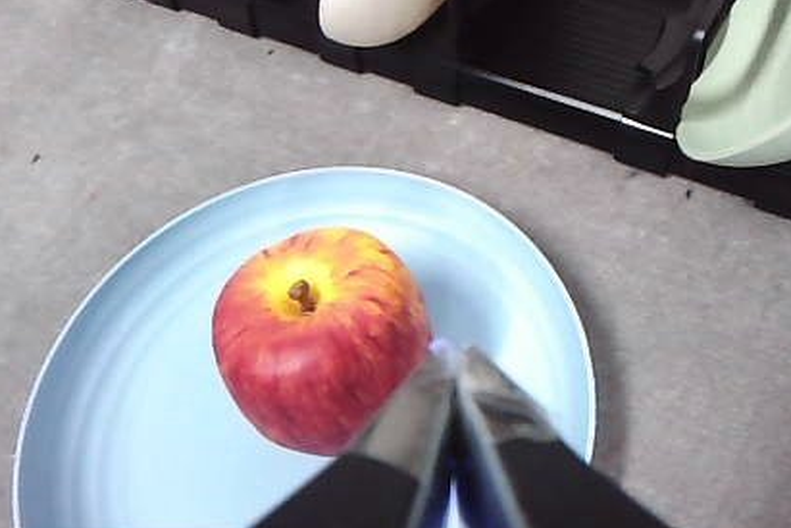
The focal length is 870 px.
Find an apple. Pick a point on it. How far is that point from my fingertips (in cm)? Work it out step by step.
Where the fingertips would meet: at (455, 373), depth ≈ 13.4 cm
Apple: at (322, 324), depth ≈ 25.8 cm
Forward = object depth - fingertip depth = 25.8 - 13.4 = 12.4 cm
Right of the fingertips ≈ -4.0 cm
Down from the fingertips ≈ 1.0 cm
Distance = sqrt(forward^2 + right^2 + down^2) = sqrt(12.4^2 + (-4.0)^2 + 1.0^2) = 13.1 cm
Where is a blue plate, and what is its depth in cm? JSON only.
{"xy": [139, 448], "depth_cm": 31.8}
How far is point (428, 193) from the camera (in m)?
0.345
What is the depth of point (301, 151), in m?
0.396
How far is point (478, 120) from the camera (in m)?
0.394
